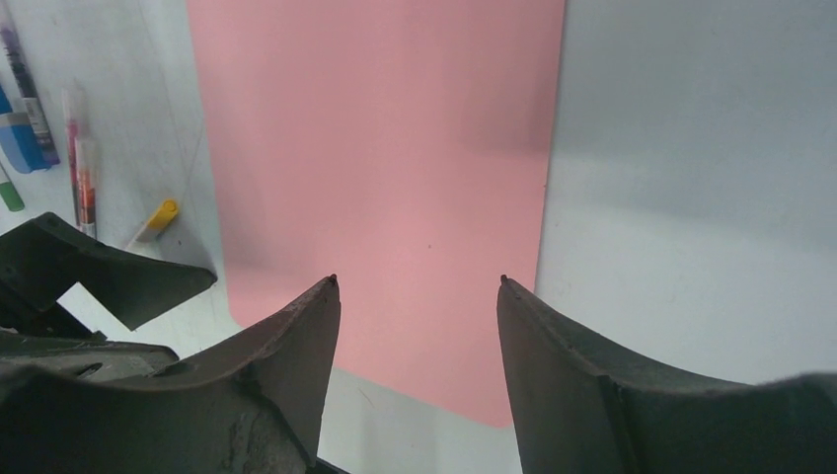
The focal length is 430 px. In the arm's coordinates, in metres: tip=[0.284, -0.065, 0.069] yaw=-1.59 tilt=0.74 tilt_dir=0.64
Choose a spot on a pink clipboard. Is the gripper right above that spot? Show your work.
Pink clipboard: pixel (379, 101)
Where the gripper would land: (481, 235)
Gap right in the picture ≈ -0.055 m
Gap up in the picture ≈ 0.060 m
Picture right, in the arm's axes = (cos(yaw), sin(yaw)) = (cos(-1.59), sin(-1.59)) = (-0.019, -1.000)
Picture up, in the arm's axes = (-sin(yaw), cos(yaw)) = (1.000, -0.019)
Move = gap right * picture right + gap up * picture up = -0.055 * (-0.019, -1.000) + 0.060 * (1.000, -0.019) = (0.061, 0.054) m
Goal = tip + move = (0.284, -0.065) + (0.061, 0.054) = (0.345, -0.011) m
Distance to move = sqrt(0.061^2 + 0.054^2) = 0.081 m
Lined up (within 0.02 m)? 0.081 >= 0.02, so no
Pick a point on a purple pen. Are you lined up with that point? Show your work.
Purple pen: pixel (33, 101)
Where the gripper would land: (481, 235)
Gap right in the picture ≈ -0.414 m
Gap up in the picture ≈ 0.055 m
Picture right, in the arm's axes = (cos(yaw), sin(yaw)) = (cos(-1.59), sin(-1.59)) = (-0.019, -1.000)
Picture up, in the arm's axes = (-sin(yaw), cos(yaw)) = (1.000, -0.019)
Move = gap right * picture right + gap up * picture up = -0.414 * (-0.019, -1.000) + 0.055 * (1.000, -0.019) = (0.063, 0.413) m
Goal = tip + move = (0.284, -0.065) + (0.063, 0.413) = (0.347, 0.348) m
Distance to move = sqrt(0.063^2 + 0.413^2) = 0.418 m
Lined up (within 0.02 m)? 0.418 >= 0.02, so no
